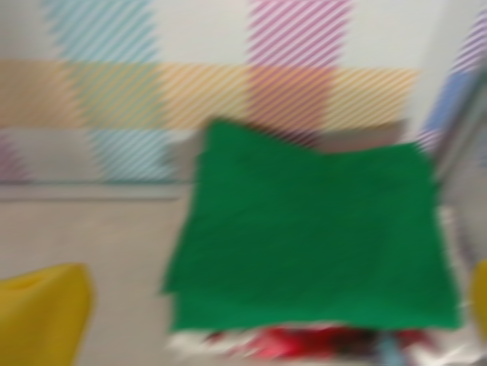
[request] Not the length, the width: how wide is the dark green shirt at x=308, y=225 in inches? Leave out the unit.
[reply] 9.3
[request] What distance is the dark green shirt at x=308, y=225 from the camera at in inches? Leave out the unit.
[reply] 13.8
